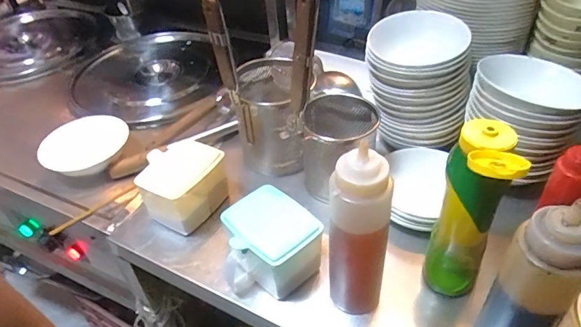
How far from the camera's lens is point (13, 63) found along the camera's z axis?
1.141m

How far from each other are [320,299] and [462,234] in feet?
0.668

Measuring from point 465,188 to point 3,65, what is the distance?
3.806ft

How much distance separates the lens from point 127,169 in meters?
0.784

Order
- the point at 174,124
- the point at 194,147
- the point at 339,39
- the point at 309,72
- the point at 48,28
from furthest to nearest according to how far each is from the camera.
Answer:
1. the point at 48,28
2. the point at 339,39
3. the point at 174,124
4. the point at 194,147
5. the point at 309,72

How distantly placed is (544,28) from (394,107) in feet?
0.858

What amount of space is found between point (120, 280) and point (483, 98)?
2.420ft

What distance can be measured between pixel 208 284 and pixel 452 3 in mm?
604

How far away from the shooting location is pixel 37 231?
2.989 feet

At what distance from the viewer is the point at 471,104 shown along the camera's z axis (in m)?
0.664

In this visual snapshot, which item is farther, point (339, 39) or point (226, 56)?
point (339, 39)

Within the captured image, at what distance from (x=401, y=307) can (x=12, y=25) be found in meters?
1.218

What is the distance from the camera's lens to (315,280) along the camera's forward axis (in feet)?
1.994

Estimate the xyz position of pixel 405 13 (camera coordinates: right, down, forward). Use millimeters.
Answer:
(187, -245, 725)

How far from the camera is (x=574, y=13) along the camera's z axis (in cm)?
63.5

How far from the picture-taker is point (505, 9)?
0.711 m

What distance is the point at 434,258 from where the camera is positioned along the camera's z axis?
1.806 ft

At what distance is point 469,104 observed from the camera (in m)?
0.668

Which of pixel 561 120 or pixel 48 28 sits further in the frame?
pixel 48 28

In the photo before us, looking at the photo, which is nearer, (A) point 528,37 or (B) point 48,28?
(A) point 528,37

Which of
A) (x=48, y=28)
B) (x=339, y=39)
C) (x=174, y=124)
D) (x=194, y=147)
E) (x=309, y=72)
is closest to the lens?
(x=309, y=72)

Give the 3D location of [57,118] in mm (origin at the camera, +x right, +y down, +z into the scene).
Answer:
(-544, -105, 1036)

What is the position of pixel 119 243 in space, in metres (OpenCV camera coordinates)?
(-0.254, 0.120, 0.660)
